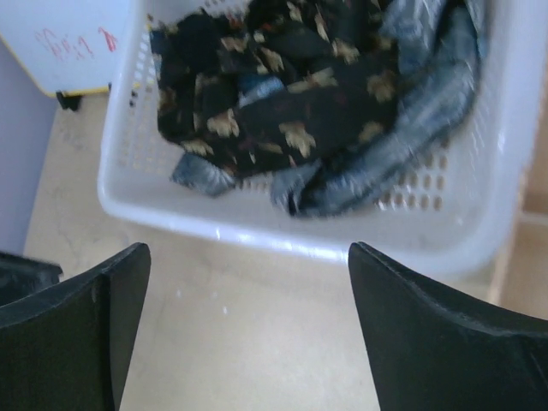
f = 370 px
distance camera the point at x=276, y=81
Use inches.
Approximately 14.0 in.

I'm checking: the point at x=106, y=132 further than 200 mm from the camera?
yes

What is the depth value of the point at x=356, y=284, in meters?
0.142 m, roughly.

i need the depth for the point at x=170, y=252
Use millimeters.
Roughly 444 mm.

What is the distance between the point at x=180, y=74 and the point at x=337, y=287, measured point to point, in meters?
0.260 m

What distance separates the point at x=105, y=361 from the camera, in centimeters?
Estimated at 10.2 cm.

